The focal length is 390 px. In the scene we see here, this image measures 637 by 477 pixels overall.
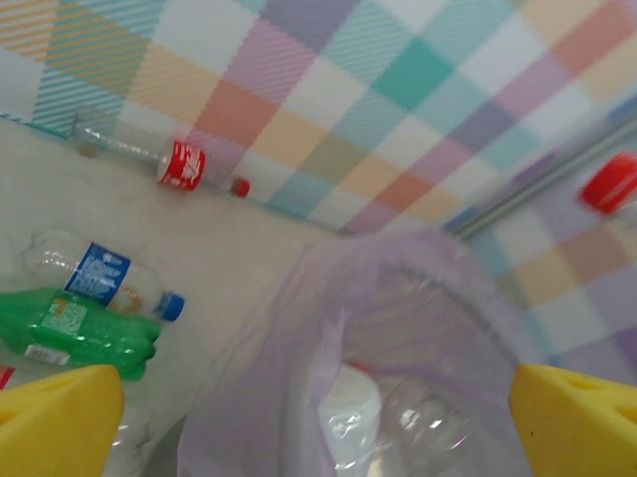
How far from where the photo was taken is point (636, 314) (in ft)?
1.974

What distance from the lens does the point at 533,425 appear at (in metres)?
0.085

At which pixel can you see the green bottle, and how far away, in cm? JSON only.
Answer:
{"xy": [80, 334], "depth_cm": 33.2}

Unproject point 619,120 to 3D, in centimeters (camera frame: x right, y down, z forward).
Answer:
(51.7, -20.1, 65.2)

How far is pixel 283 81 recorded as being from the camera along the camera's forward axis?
1.651ft

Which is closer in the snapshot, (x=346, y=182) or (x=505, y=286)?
(x=346, y=182)

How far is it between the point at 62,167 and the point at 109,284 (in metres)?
0.193

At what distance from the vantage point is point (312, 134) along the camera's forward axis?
582mm

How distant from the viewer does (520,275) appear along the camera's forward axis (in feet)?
2.471

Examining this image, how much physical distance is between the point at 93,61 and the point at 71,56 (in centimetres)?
2.1

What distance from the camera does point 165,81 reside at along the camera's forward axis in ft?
1.561

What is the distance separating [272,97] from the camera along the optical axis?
0.521 m

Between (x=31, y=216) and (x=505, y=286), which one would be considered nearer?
(x=31, y=216)

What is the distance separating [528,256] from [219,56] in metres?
0.651

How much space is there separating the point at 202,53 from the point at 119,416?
0.453 metres

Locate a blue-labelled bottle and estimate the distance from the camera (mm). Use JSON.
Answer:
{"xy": [99, 273], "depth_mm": 371}

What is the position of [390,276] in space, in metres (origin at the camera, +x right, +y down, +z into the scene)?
(0.055, 0.026, 0.276)

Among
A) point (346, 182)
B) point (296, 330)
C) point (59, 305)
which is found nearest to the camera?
point (296, 330)

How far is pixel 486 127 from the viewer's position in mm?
630
